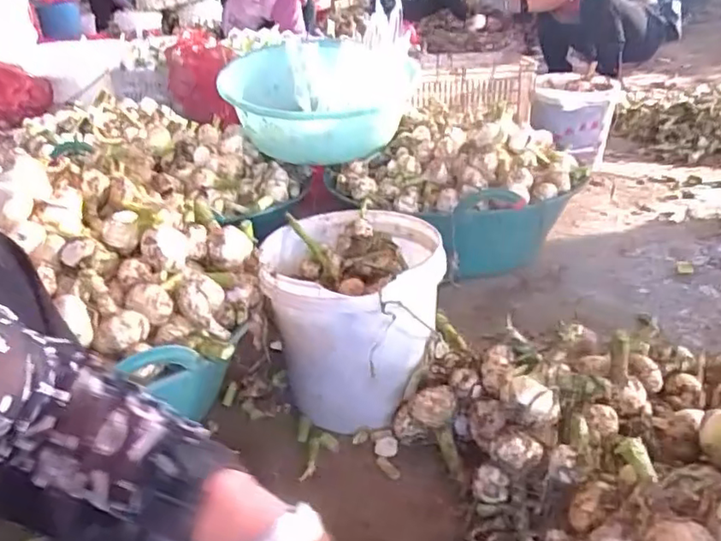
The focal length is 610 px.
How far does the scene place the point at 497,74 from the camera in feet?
5.733

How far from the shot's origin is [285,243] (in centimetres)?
90.0

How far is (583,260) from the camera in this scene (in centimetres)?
124.2

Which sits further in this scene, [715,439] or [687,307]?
[687,307]

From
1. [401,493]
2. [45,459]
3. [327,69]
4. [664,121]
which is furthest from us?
[664,121]

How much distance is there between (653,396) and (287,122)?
2.454 ft

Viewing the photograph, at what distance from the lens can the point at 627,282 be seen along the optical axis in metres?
1.163

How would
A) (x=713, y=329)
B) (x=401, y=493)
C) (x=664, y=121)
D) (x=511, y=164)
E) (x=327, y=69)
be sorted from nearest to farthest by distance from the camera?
(x=401, y=493), (x=713, y=329), (x=511, y=164), (x=327, y=69), (x=664, y=121)

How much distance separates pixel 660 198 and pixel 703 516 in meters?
1.169

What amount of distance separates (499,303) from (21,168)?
30.96 inches

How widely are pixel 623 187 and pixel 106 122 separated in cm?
133.1

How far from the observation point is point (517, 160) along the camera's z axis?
119.3 cm

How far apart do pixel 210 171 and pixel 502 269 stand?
59.1 centimetres

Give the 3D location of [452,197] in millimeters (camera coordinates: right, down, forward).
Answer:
(167, -133, 1103)

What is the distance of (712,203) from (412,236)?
3.179 feet

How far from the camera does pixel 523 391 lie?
2.202ft

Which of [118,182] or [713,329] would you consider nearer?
[118,182]

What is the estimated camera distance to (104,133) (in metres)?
1.512

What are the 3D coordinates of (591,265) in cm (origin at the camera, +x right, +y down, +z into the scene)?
(46.7, -1.0, 122.3)

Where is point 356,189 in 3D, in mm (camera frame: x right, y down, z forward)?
(-8, -156, 1172)

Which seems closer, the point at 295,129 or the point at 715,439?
the point at 715,439

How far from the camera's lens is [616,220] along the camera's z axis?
1421 millimetres

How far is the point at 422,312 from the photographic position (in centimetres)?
77.7
